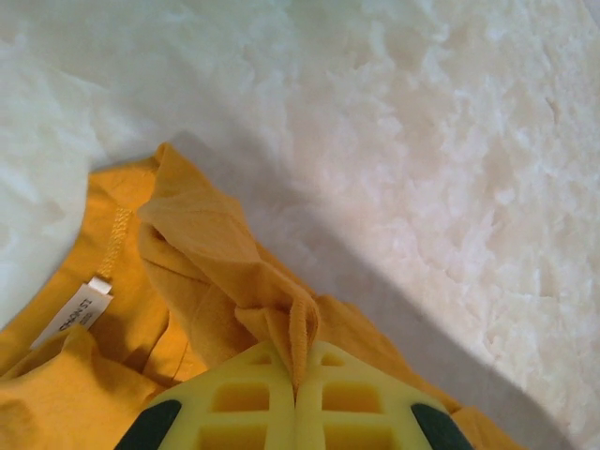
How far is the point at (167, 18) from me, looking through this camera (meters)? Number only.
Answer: 0.201
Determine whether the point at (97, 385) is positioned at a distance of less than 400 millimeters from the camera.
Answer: yes
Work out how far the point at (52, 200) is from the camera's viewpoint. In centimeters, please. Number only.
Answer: 18.1
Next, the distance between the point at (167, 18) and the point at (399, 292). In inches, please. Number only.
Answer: 9.1
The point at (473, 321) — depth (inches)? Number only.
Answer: 12.1
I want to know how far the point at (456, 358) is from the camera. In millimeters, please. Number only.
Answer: 299
